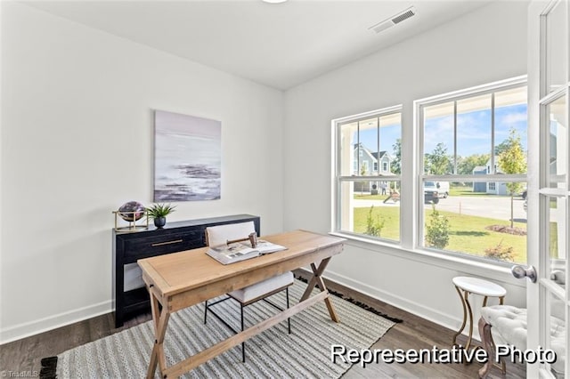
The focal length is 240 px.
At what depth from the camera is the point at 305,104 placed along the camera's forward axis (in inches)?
145

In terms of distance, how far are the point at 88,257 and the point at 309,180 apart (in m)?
2.73

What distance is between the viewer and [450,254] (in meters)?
2.34

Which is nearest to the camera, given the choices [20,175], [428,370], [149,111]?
[428,370]

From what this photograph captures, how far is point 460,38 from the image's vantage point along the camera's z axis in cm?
216

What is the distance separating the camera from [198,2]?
6.60ft

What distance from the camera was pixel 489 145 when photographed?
7.00ft

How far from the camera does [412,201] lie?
8.39ft

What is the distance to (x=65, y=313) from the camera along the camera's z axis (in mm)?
2250

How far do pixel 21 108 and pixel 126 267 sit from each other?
5.62 feet

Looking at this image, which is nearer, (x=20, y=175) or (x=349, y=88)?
(x=20, y=175)

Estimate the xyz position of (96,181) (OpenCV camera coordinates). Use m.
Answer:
(-1.86, -0.07, 2.41)

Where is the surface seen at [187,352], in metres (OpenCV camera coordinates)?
(-0.75, 1.25, 1.88)

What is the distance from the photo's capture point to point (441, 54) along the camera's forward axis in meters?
2.28

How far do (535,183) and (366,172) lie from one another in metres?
2.09

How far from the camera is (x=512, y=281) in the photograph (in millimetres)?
1887

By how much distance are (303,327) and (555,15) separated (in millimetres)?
2455

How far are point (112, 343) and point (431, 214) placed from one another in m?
3.10

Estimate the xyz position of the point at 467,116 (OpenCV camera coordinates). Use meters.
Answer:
(1.70, -0.68, 2.28)

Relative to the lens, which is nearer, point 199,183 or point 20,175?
point 20,175

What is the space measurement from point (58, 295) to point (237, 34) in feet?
9.81

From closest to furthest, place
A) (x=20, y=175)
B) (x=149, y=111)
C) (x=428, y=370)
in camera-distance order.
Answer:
(x=428, y=370) < (x=20, y=175) < (x=149, y=111)

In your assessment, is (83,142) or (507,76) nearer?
(507,76)
